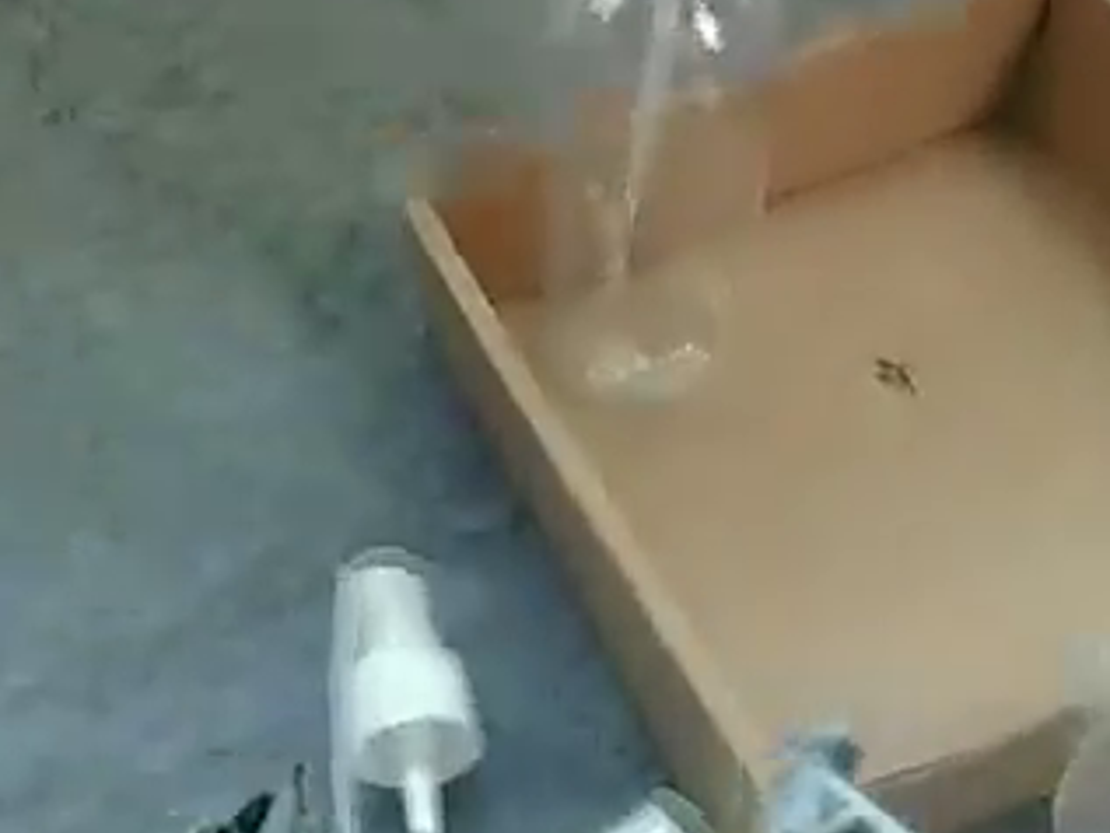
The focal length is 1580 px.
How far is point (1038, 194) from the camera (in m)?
0.344
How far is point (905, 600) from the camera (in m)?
0.293
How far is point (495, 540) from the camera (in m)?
0.313
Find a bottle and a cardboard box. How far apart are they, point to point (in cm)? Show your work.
Bottle: pixel (667, 33), depth ~ 25.6 cm
Cardboard box: pixel (922, 488), depth ~ 30.7 cm
Difference across the image ~ 9.2 cm
Depth difference = 30.7 - 25.6 = 5.1 cm
Distance = sqrt(difference across the image**2 + depth difference**2) = sqrt(9.2**2 + 5.1**2) = 10.5 cm
